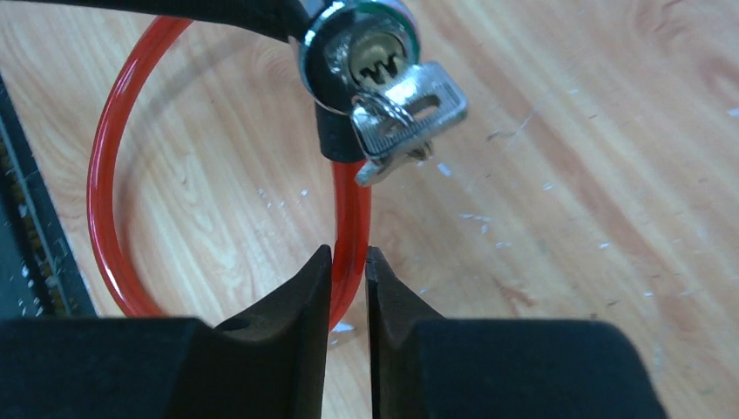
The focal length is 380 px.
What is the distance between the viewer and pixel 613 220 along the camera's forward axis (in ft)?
0.619

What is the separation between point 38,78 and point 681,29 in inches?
15.72

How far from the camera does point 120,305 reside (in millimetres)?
206

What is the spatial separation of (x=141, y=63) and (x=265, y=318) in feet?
0.675

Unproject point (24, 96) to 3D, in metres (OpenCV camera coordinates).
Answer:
(-0.232, -0.075, 0.253)

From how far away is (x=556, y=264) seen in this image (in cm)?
18.8

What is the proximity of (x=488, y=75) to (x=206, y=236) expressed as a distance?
18.6 centimetres

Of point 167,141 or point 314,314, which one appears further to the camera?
point 167,141

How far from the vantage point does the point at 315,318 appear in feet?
0.331

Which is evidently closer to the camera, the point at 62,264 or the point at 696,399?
the point at 696,399

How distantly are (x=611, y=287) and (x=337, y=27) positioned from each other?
185 millimetres

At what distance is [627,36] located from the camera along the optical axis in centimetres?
20.6

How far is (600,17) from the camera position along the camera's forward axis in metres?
0.211

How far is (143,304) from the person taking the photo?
0.207m

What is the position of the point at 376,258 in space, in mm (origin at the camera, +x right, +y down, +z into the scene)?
(4, 17, 128)

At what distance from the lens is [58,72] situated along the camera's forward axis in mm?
253

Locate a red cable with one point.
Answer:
[104, 175]

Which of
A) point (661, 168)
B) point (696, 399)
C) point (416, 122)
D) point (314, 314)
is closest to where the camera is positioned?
point (416, 122)
